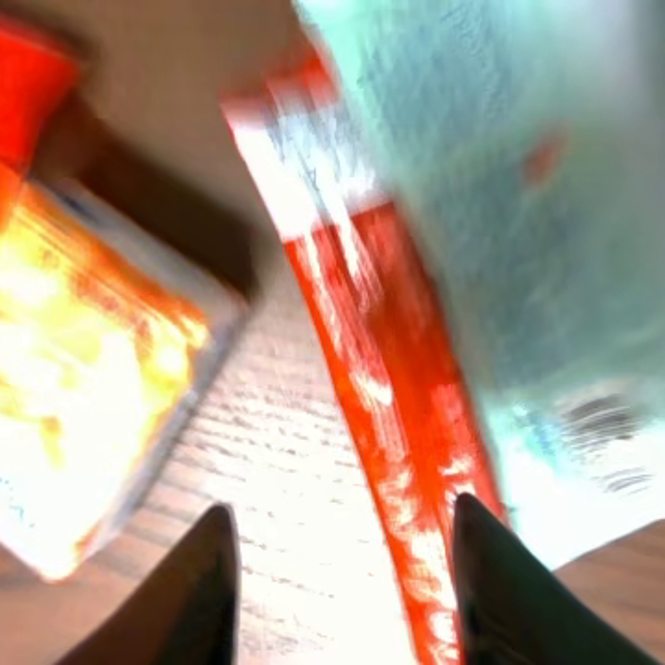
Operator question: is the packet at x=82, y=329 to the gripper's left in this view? yes
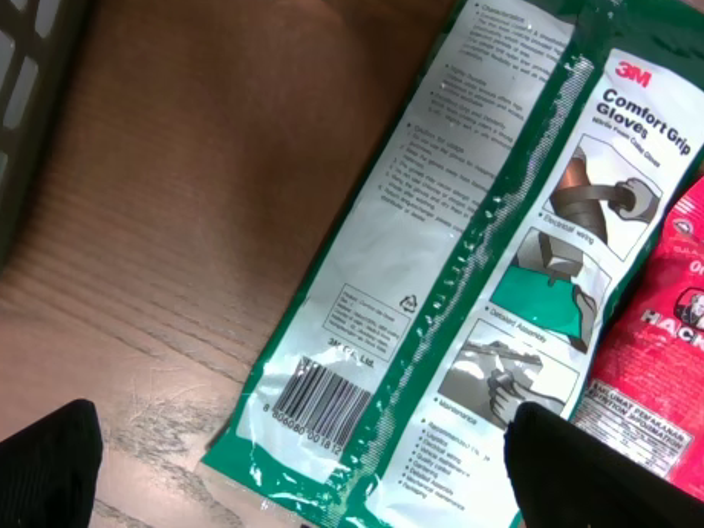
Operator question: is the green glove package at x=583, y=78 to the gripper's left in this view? no
